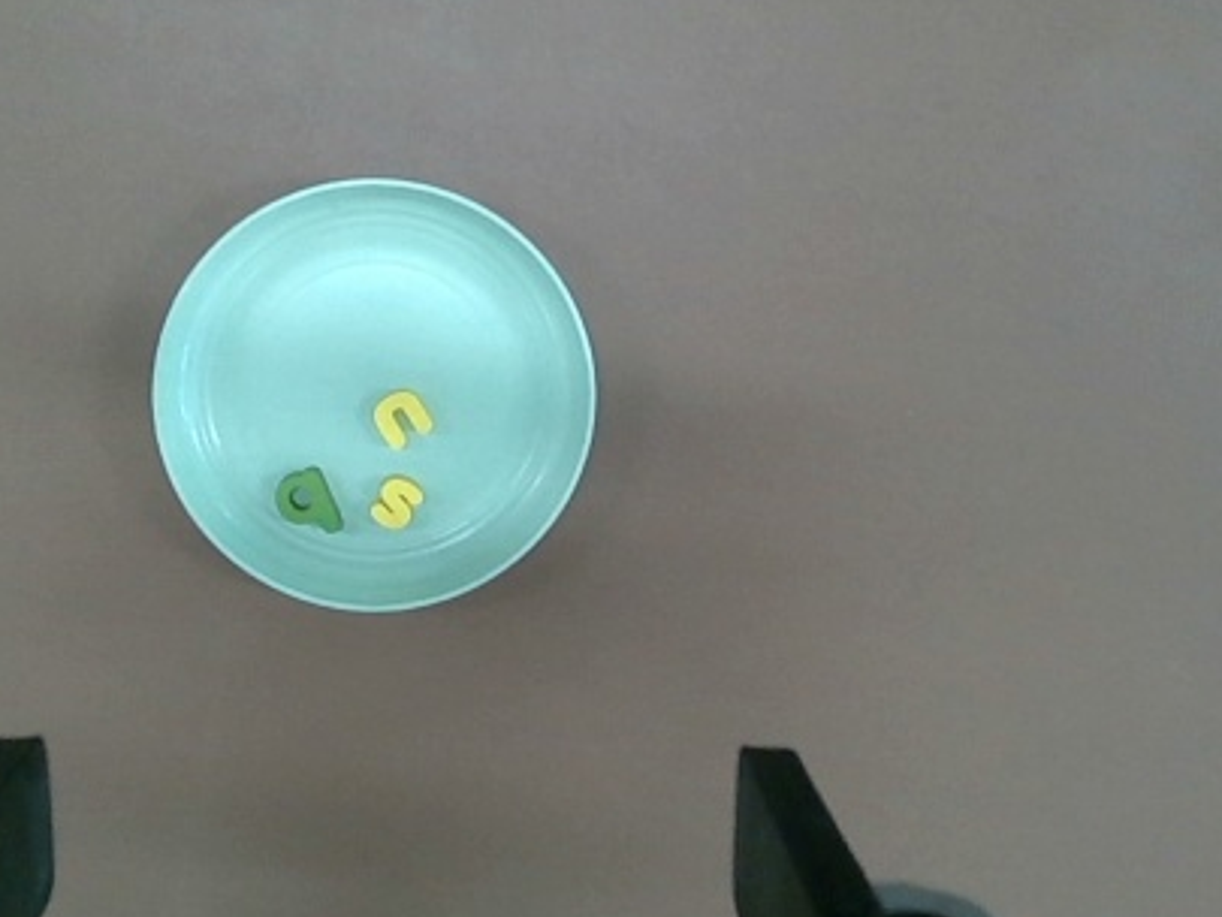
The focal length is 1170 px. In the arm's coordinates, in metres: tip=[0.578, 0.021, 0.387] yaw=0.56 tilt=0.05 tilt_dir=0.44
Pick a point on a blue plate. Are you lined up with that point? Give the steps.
Blue plate: pixel (375, 363)
Where the gripper would land: (411, 380)
Gap right in the picture: about -0.017 m
Gap up in the picture: about 0.009 m
Picture right, in the arm's axes = (cos(yaw), sin(yaw)) = (cos(0.56), sin(0.56)) = (0.847, 0.531)
Picture up, in the arm's axes = (-sin(yaw), cos(yaw)) = (-0.531, 0.847)
Move = gap right * picture right + gap up * picture up = -0.017 * (0.847, 0.531) + 0.009 * (-0.531, 0.847) = (-0.019, -0.001) m
Goal = tip + move = (0.578, 0.021) + (-0.019, -0.001) = (0.559, 0.020) m
Length of the move = sqrt((-0.019)^2 + (-0.001)^2) = 0.019 m
Lined up (within 0.02 m)? 0.019 < 0.02, so yes
